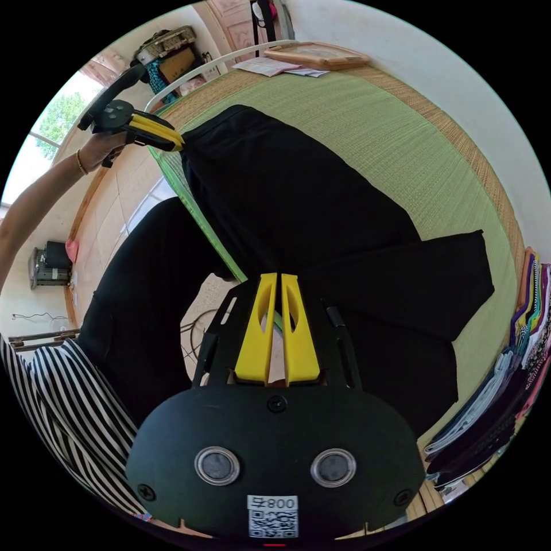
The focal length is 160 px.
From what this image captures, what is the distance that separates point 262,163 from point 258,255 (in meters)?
0.147

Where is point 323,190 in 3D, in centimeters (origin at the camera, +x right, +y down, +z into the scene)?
(6.5, -12.8, 20.2)

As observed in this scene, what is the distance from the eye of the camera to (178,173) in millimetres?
243

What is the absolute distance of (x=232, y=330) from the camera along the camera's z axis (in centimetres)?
7.6

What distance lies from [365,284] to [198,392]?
0.694 feet

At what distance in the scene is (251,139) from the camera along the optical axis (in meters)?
0.211

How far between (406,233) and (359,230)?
8.7 centimetres

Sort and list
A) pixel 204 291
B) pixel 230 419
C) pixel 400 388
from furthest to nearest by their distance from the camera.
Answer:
pixel 204 291 → pixel 400 388 → pixel 230 419

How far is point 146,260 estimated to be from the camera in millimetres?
192

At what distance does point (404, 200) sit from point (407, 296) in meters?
0.161

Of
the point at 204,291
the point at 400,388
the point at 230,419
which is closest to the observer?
the point at 230,419

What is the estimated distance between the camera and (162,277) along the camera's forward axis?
209mm

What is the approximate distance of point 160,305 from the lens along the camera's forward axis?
204 millimetres

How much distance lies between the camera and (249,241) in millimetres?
211

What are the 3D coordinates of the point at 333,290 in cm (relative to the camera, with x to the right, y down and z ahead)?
(7.3, 1.1, 20.0)

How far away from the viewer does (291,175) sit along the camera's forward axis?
0.677 ft

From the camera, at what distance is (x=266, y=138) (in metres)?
0.210

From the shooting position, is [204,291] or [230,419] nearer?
[230,419]

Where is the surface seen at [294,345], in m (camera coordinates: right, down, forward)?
(0.008, 0.029, 0.071)

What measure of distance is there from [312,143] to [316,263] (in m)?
0.201

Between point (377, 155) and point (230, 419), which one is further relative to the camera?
point (377, 155)

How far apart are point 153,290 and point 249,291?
191mm
